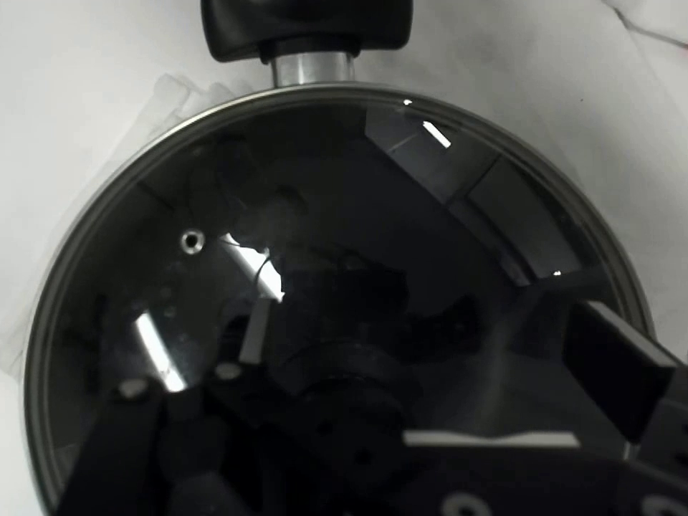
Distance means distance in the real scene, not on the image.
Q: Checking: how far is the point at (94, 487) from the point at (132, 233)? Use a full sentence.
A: Going straight from the point at (94, 487) to the point at (132, 233) covers 13.2 cm.
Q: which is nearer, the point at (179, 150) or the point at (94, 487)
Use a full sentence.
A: Between the point at (179, 150) and the point at (94, 487), the lens is nearest to the point at (94, 487).
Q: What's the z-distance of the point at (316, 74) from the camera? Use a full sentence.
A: By my estimate, the point at (316, 74) is 20.4 cm from the camera.
